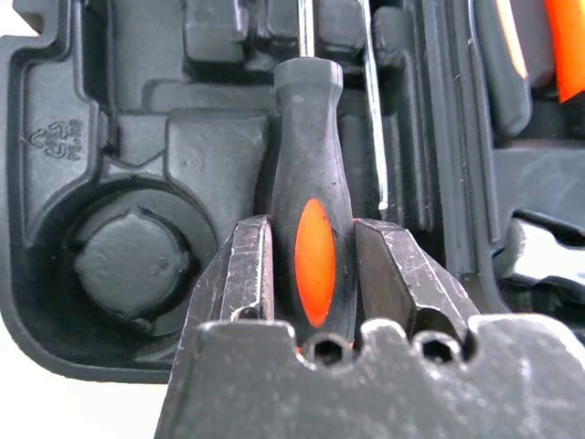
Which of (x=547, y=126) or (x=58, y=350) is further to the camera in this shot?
(x=547, y=126)

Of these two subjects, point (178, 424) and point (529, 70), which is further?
point (529, 70)

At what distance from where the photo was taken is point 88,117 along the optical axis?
0.362ft

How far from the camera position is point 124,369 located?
0.095 m

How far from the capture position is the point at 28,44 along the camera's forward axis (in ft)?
0.355

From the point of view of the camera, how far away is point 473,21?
0.126 metres

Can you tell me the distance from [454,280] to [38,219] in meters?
0.110

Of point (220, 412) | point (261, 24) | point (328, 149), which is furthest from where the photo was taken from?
point (261, 24)

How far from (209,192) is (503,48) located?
11.0 centimetres

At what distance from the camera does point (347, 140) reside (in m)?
0.129

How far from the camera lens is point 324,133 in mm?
95

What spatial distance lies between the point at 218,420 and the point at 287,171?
6.7cm

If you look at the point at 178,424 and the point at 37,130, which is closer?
the point at 178,424

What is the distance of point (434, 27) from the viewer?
0.123m

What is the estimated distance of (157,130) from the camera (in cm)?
12.0

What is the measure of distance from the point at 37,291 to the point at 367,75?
0.126 metres

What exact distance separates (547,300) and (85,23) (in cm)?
18.7

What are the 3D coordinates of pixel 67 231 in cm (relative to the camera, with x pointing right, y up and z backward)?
(-6.8, -0.4, -11.1)

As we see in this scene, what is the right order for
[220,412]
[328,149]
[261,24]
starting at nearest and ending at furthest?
[220,412] → [328,149] → [261,24]

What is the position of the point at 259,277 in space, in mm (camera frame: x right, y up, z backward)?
(-5, -10, -65)

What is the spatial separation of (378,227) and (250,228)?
0.029 meters

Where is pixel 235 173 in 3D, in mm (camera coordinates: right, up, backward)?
(-17, 14, -114)

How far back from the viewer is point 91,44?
12.0 centimetres
